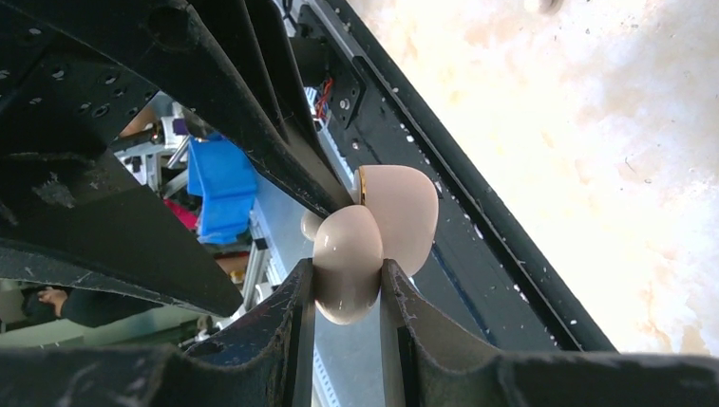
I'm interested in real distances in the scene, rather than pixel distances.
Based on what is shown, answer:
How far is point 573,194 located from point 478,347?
0.252 metres

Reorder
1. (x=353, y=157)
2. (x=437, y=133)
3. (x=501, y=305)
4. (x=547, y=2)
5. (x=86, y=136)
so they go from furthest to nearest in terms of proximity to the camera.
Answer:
(x=353, y=157) > (x=437, y=133) > (x=501, y=305) > (x=547, y=2) > (x=86, y=136)

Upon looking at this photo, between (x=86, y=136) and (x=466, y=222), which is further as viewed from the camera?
(x=466, y=222)

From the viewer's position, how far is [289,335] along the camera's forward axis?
84 mm

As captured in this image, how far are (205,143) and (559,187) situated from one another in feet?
2.520

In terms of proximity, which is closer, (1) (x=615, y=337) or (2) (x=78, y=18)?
(2) (x=78, y=18)

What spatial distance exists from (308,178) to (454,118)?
288mm

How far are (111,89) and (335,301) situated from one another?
0.316 ft

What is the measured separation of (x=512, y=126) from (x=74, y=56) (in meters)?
0.293

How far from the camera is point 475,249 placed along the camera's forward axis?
1.232ft

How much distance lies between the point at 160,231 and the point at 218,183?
2.435 ft

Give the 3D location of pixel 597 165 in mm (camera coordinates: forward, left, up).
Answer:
(271, -159, 25)

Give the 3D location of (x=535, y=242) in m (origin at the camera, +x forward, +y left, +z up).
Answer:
(0.321, -0.138, -0.031)

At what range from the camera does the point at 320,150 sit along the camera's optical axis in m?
0.135

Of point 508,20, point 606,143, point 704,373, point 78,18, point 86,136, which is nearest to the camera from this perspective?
point 704,373

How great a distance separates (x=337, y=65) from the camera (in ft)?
1.721

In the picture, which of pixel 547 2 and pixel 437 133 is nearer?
pixel 547 2

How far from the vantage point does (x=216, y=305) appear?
0.145 metres

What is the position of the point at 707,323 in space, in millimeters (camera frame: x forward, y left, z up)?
(229, -198, -69)

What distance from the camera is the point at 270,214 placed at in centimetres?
84.9

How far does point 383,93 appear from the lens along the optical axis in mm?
470

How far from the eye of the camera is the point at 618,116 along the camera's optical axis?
255 millimetres

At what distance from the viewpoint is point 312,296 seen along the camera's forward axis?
12.4 cm
